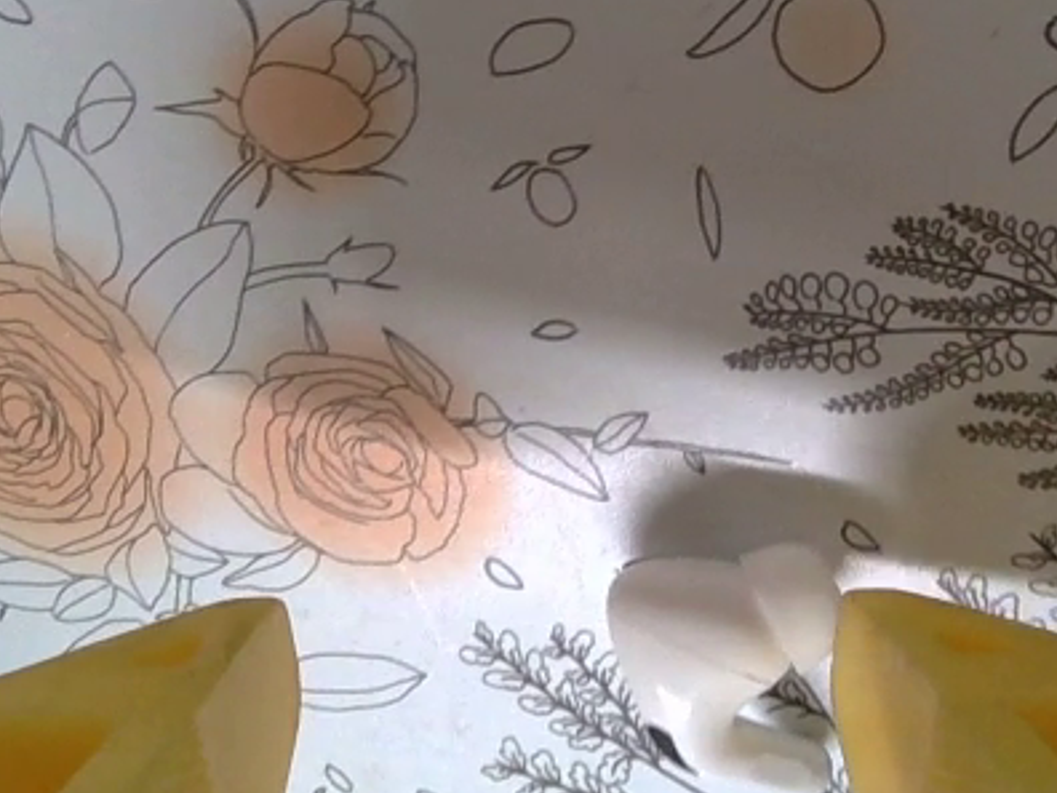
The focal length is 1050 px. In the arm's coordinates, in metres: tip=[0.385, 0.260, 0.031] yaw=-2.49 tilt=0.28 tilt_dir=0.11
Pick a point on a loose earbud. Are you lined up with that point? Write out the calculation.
Loose earbud: at (727, 652)
Going straight down, the gripper lands at: (600, 541)
Gap right in the picture ≈ 0.014 m
Gap up in the picture ≈ -0.005 m
Picture right, in the arm's axes = (cos(yaw), sin(yaw)) = (cos(-2.49), sin(-2.49)) = (-0.795, -0.606)
Picture up, in the arm's axes = (-sin(yaw), cos(yaw)) = (0.606, -0.795)
Move = gap right × picture right + gap up × picture up = 0.014 × (-0.795, -0.606) + (-0.005) × (0.606, -0.795) = (-0.014, -0.005) m
New position = tip + move = (0.385, 0.260) + (-0.014, -0.005) = (0.371, 0.255) m
Distance to move = √((-0.014)² + (-0.005)²) = 0.015 m
Lined up (within 0.02 m)? 0.015 < 0.02, so yes
